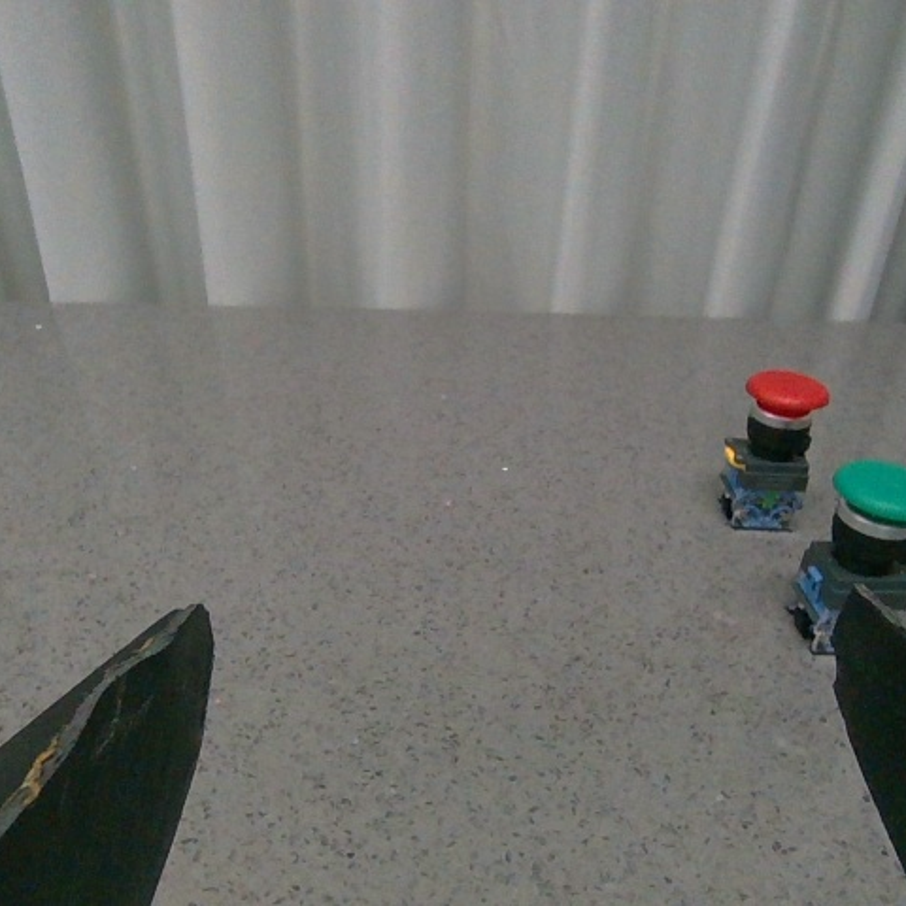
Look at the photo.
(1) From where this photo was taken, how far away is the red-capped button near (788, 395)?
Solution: 35.4 cm
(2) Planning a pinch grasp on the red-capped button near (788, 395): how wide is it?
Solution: 3.6 cm
